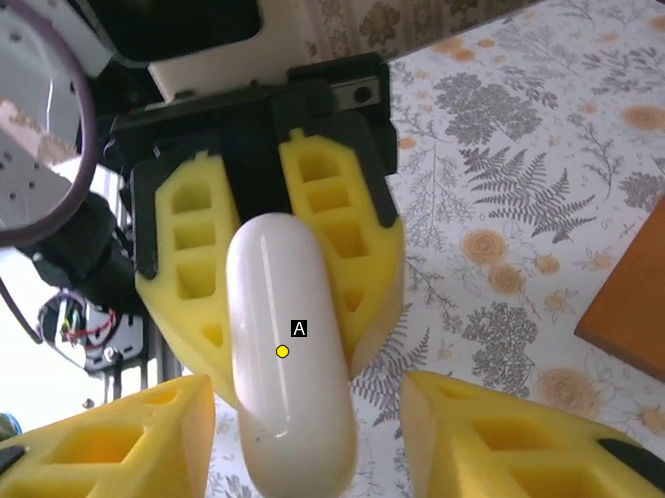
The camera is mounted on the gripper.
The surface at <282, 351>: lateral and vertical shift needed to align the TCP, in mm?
left by 5 mm, up by 15 mm
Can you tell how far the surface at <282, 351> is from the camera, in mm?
~83 mm
